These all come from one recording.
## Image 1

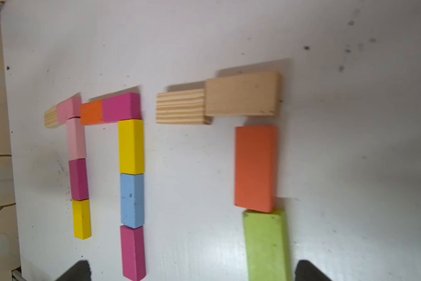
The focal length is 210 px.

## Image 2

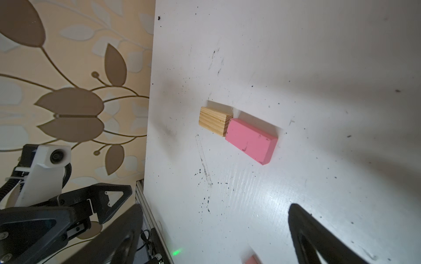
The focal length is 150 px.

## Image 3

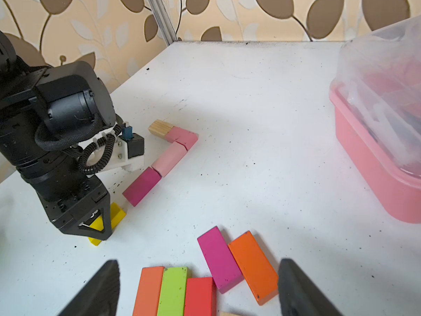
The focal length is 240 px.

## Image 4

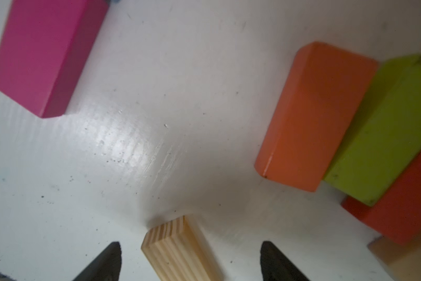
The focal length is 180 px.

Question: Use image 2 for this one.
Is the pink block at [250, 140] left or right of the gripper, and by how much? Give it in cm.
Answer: right: 4.0

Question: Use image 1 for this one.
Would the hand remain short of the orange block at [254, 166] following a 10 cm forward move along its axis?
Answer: nope

